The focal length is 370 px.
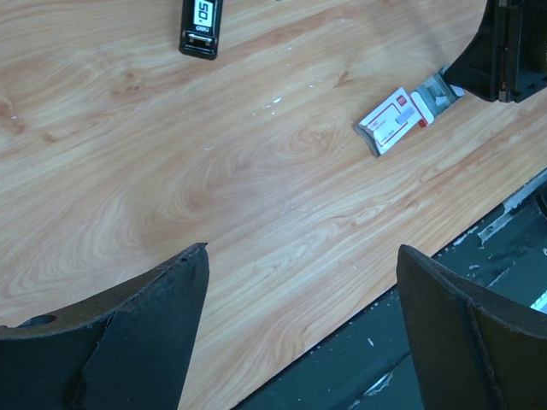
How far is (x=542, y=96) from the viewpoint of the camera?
44.0 centimetres

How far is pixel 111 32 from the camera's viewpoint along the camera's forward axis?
1.020 feet

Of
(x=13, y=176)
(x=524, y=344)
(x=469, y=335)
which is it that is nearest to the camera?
(x=524, y=344)

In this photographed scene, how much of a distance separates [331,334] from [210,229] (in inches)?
5.81

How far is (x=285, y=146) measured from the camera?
341 mm

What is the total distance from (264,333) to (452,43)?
37.6 centimetres

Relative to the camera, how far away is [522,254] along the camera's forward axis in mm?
399

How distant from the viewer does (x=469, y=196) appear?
393 millimetres

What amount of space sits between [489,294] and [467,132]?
36.6 cm

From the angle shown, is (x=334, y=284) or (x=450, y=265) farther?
(x=450, y=265)

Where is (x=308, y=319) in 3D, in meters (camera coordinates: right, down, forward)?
(0.032, 0.104, 0.332)

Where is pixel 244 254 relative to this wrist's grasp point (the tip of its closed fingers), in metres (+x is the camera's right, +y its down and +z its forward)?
(-0.036, 0.024, 0.174)

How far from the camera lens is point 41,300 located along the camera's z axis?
28.0 cm

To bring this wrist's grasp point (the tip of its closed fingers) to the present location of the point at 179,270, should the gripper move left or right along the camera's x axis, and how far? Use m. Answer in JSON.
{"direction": "left", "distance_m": 0.040}

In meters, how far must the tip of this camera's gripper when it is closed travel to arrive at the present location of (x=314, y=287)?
0.198

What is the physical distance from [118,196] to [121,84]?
0.300 ft

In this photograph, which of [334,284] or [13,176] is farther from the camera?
[334,284]

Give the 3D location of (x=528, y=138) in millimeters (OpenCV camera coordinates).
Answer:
(314, -82, 426)

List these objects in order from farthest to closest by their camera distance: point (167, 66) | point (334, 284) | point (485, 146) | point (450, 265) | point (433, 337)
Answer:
point (485, 146) → point (450, 265) → point (334, 284) → point (167, 66) → point (433, 337)

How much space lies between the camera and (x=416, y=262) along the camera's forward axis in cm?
11.9

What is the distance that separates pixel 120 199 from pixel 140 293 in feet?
0.741

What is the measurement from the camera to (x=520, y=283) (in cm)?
39.3

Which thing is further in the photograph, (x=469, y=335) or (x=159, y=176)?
(x=159, y=176)

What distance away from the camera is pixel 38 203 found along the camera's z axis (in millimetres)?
286

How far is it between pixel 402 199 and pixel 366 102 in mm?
105

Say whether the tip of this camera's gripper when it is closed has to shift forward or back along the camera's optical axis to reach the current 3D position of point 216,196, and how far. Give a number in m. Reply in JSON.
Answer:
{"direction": "forward", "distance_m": 0.172}

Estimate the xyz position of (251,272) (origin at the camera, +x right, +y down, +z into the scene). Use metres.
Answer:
(-0.018, 0.058, 0.322)
